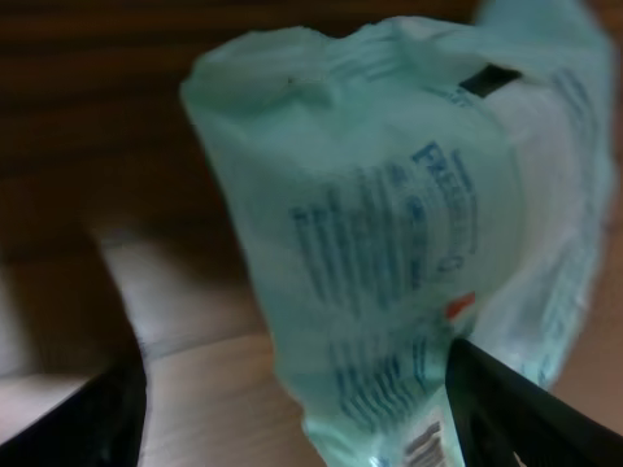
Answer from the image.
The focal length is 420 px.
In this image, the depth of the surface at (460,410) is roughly 0.086 meters.
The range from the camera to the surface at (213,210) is 0.087 meters.
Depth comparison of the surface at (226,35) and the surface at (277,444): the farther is the surface at (277,444).
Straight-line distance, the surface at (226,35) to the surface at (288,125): 0.020 meters.
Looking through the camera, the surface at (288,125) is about 0.081 meters away.
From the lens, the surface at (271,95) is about 0.080 meters away.
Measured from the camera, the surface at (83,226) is 0.078 meters away.
